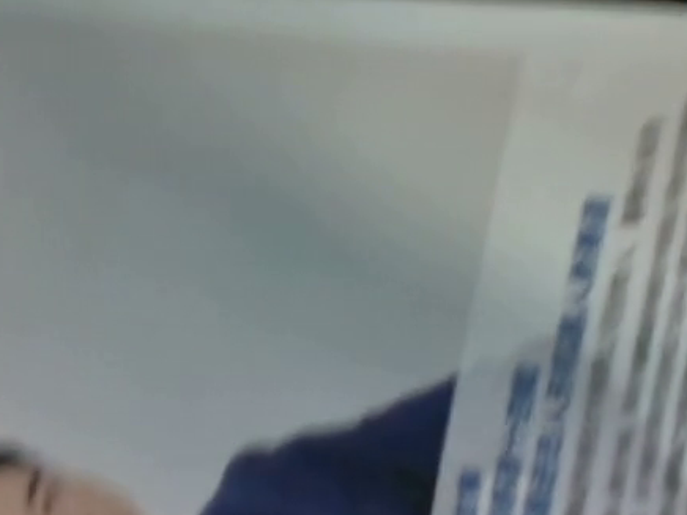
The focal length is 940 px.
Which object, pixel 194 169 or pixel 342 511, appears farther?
pixel 194 169

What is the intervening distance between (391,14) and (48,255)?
9.3 cm

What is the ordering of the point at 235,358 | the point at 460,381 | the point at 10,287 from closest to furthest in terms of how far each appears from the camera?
1. the point at 460,381
2. the point at 235,358
3. the point at 10,287

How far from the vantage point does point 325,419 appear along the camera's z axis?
0.18 meters

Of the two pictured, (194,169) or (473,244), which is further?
(194,169)

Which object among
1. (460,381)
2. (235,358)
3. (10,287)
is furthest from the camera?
(10,287)

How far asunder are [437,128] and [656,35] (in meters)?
0.04

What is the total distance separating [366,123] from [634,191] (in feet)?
0.18

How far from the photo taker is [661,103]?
0.16 meters

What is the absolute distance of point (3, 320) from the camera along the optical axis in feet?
0.71

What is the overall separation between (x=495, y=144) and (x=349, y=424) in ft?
0.20

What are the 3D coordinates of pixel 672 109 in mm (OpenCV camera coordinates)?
(57, -26, 162)

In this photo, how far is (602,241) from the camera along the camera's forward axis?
164 millimetres

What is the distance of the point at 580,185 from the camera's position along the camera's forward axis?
6.59 inches

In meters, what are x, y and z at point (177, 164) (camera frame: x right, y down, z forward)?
(-0.035, -0.020, 0.205)

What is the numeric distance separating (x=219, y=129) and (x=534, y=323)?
0.259ft

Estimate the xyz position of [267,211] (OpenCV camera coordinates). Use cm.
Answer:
(-1.5, -0.9, 19.4)

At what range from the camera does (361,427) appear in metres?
0.18

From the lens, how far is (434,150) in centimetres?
18.0

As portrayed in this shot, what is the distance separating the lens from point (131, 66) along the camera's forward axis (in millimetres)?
212

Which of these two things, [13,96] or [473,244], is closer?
[473,244]

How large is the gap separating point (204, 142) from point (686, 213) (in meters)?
0.10

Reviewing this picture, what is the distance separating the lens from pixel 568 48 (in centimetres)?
17.1
